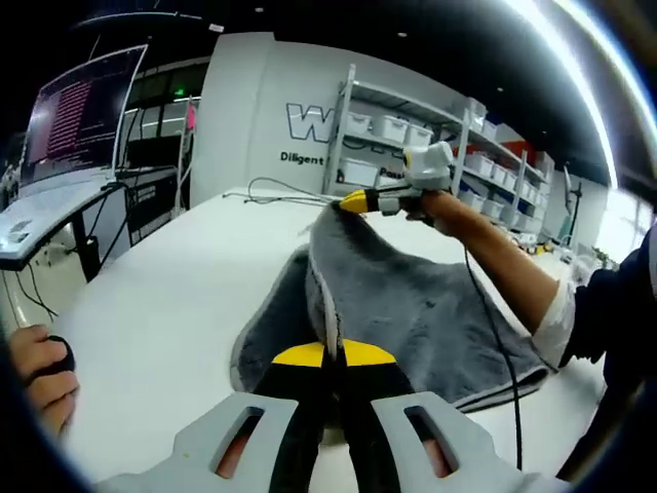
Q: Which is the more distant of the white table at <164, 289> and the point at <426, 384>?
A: The white table at <164, 289>
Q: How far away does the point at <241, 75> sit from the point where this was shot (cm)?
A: 181.7 cm
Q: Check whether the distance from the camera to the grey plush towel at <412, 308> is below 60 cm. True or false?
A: True
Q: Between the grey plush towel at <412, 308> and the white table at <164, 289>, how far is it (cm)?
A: 32.8 cm
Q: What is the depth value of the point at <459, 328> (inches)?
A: 9.3 in
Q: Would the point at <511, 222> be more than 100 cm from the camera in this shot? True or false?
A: True
